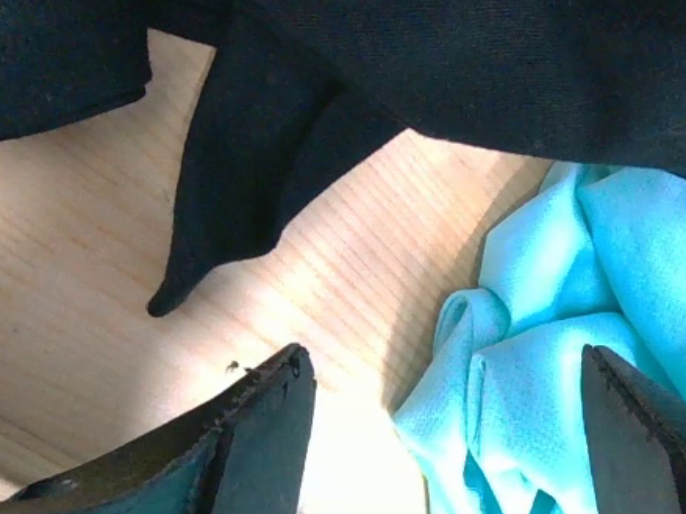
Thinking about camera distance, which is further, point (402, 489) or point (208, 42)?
point (402, 489)

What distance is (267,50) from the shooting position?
0.172 meters

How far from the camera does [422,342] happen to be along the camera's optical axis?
0.690ft

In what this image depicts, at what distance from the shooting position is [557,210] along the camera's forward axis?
0.209 m

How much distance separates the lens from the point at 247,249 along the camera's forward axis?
6.48 inches

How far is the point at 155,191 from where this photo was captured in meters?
0.172

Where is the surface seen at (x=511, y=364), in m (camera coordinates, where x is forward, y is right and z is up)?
(0.172, 0.045, -0.028)

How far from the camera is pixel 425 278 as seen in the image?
0.687ft

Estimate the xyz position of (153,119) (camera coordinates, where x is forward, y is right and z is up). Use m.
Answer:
(0.171, -0.044, 0.033)

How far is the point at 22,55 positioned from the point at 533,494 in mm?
163

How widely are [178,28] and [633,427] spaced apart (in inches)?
5.39

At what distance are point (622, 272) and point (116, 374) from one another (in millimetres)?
146

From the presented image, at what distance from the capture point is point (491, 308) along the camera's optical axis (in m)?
0.189

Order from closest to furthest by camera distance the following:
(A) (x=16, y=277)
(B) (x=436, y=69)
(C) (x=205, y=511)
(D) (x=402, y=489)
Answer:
(C) (x=205, y=511)
(B) (x=436, y=69)
(A) (x=16, y=277)
(D) (x=402, y=489)

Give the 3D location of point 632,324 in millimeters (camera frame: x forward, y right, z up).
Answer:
(200, 91, -21)

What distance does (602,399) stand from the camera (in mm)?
122

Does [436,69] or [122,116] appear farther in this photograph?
[122,116]

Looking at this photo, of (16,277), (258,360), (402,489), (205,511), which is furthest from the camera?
(402,489)

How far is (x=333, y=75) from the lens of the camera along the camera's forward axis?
176 mm

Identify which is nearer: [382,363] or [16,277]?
[16,277]
